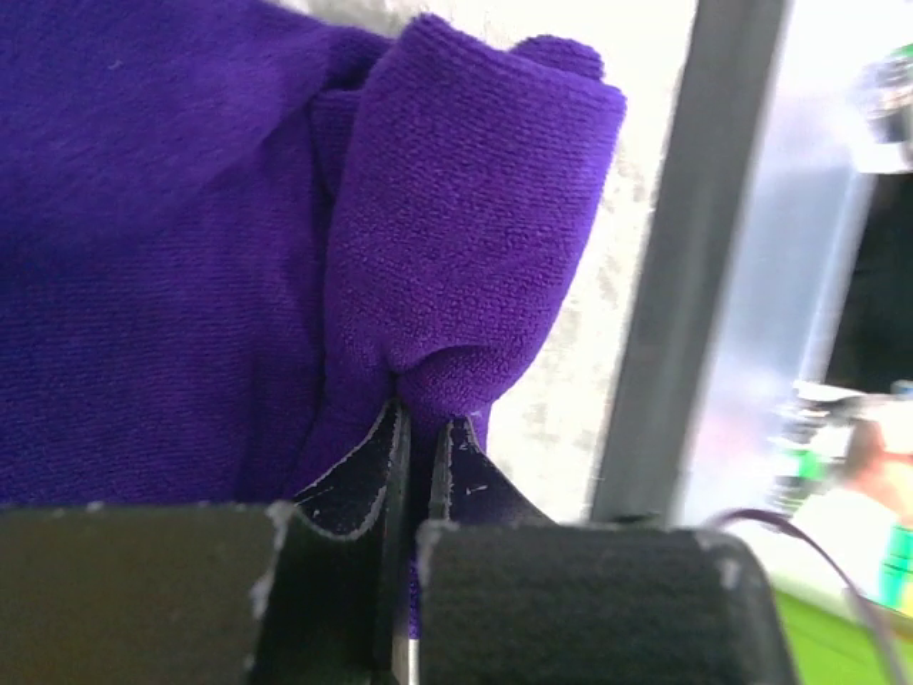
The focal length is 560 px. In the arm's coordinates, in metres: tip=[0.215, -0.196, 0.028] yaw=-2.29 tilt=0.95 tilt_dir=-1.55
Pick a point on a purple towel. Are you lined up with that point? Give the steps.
Purple towel: pixel (280, 221)
Where the gripper would land if lowered straight down: (387, 392)
Error right in the picture ~ -0.029 m
Error up in the picture ~ 0.050 m
Picture right, in the arm's axes = (cos(yaw), sin(yaw)) = (cos(-2.29), sin(-2.29)) = (-0.659, -0.752)
Picture up, in the arm's axes = (-sin(yaw), cos(yaw)) = (0.752, -0.659)
Move = error right * picture right + error up * picture up = -0.029 * (-0.659, -0.752) + 0.050 * (0.752, -0.659) = (0.057, -0.011) m
New position = tip + move = (0.215, -0.196) + (0.057, -0.011) = (0.272, -0.207) m
Distance to move = sqrt(0.057**2 + (-0.011)**2) = 0.058 m
Lined up (within 0.02 m)? 0.058 >= 0.02, so no
